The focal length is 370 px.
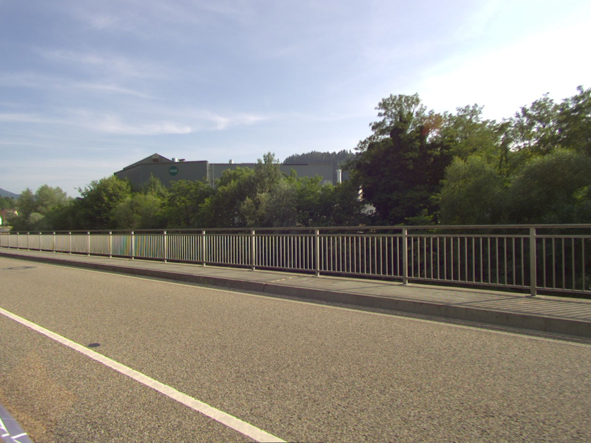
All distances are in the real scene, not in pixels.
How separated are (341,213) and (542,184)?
1599 centimetres

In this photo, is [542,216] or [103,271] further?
[542,216]

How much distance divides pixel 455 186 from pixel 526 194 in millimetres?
5012

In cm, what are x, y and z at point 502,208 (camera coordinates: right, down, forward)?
(1578, -94, 2881)

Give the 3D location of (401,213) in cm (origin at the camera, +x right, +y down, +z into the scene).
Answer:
(1029, -77, 3622)

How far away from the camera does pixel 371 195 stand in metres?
38.0

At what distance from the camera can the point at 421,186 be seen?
35.7 m

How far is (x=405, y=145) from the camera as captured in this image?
117ft

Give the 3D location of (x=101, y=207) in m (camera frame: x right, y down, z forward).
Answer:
(-37.26, -2.60, 69.50)

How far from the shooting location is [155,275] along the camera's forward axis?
1097 cm

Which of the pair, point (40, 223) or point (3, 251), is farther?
point (40, 223)

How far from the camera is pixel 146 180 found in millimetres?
77735

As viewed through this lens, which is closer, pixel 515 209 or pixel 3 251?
pixel 3 251

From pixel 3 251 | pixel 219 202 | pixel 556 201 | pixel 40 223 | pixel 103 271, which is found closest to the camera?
pixel 103 271

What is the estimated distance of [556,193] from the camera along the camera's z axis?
82.2 ft

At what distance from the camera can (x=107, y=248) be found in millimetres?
16082

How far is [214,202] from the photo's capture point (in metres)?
45.2

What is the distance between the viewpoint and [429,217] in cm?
3198

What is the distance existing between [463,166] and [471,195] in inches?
100

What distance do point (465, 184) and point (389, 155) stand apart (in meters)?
10.1

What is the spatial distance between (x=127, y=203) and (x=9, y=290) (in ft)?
188

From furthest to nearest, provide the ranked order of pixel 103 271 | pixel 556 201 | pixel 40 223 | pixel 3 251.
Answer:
pixel 40 223 > pixel 556 201 > pixel 3 251 > pixel 103 271

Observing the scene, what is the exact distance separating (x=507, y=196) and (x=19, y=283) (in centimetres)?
3208
